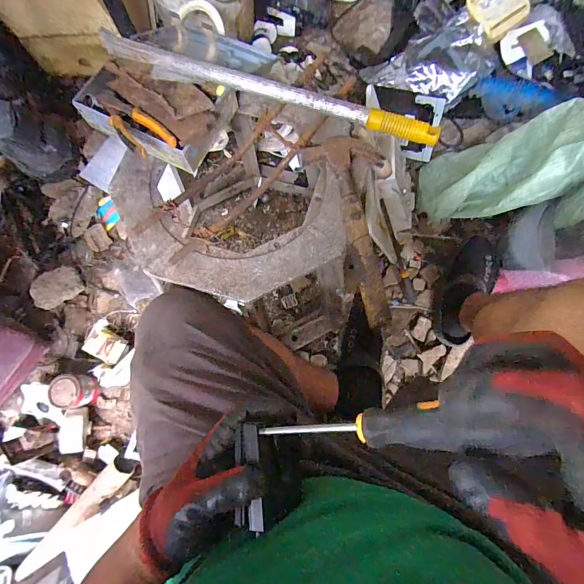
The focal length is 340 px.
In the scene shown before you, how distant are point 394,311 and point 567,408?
29.41 inches

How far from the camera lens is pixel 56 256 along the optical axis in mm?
904

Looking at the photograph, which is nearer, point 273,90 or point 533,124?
point 273,90

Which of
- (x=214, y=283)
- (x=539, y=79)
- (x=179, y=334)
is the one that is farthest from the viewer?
(x=539, y=79)

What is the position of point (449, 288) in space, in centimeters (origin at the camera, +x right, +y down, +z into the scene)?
(38.0, -0.8, 83.3)

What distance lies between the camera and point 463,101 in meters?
0.925

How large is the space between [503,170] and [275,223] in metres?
0.555

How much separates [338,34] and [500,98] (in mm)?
524

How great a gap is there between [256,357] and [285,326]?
34.1cm

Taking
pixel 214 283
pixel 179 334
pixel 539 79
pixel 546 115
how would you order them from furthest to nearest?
pixel 539 79
pixel 546 115
pixel 214 283
pixel 179 334

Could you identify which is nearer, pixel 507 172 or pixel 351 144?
pixel 351 144

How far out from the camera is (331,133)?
23.22 inches

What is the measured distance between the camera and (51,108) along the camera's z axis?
105.7 cm

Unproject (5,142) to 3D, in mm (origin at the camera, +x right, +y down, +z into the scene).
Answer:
(-652, -340, 782)

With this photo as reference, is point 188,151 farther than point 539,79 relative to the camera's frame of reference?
No

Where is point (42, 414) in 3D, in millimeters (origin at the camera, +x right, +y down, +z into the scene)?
(-565, 277, 780)

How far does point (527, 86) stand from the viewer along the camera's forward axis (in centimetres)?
86.6

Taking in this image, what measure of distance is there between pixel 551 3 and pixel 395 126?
80.3 cm

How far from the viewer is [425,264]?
0.892m

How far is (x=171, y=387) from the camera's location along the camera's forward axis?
42.0 cm

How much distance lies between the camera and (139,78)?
54.3 centimetres

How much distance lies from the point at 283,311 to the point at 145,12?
0.957 metres

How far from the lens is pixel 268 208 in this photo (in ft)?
3.058
